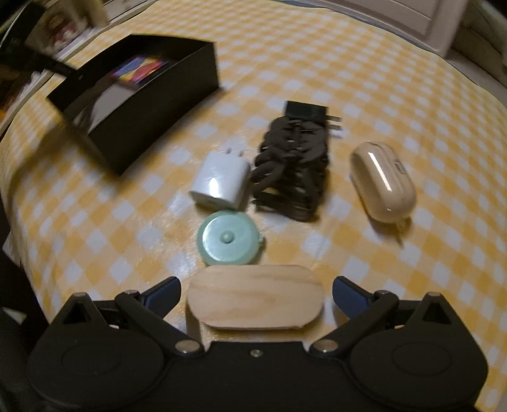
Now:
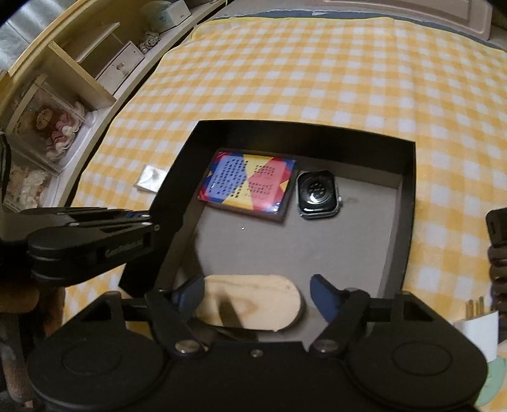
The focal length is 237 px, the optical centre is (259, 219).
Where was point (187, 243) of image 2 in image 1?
[94, 99]
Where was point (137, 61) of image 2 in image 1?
[139, 2]
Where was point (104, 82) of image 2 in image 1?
[109, 8]
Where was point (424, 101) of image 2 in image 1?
[293, 50]
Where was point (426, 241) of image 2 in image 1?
[217, 111]
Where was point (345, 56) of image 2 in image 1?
[264, 23]
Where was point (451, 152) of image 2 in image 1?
[283, 74]
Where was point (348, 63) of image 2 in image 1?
[260, 27]
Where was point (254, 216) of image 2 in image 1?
[133, 88]
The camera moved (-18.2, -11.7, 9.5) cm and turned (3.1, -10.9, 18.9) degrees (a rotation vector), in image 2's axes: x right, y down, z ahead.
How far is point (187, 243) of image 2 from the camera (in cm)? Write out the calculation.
Same point in image 1: (94, 99)
Lens distortion: too large to triangulate
Depth by eye ≈ 24.0 cm
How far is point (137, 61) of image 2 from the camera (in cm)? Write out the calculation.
Same point in image 1: (139, 2)
Lens distortion: too large to triangulate
Depth by eye ≈ 49.2 cm
